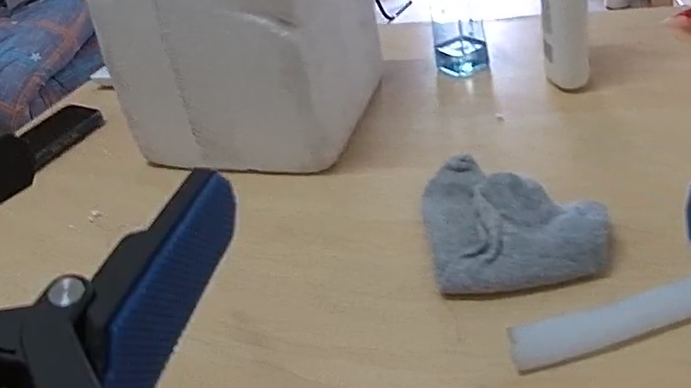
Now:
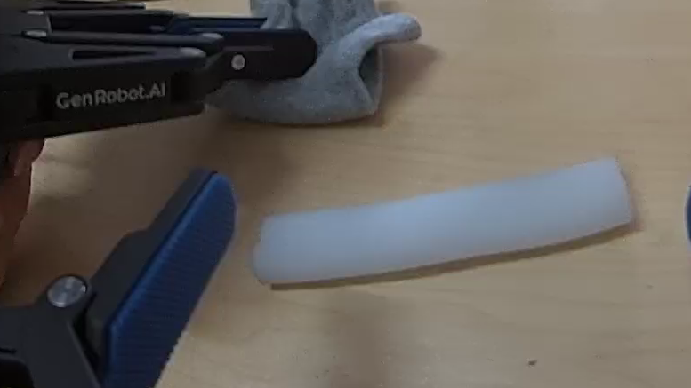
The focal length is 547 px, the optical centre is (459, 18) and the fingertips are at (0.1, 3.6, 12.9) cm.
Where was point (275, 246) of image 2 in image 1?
[521, 346]
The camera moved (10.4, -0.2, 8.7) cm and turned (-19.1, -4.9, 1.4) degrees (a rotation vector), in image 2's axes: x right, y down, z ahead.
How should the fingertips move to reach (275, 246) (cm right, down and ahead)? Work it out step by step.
In image 1: (521, 346)
Lens distortion: too large to triangulate
Estimated depth ~ 14.3 cm
Right of the camera ~ -5.4 cm
Down from the camera ~ 6.7 cm
From the fingertips = (right, down, depth) - fingertips = (-5.4, 6.7, 14.3) - (0.1, 3.6, 12.9) = (-5.5, 3.1, 1.4) cm
Between the fingers? no
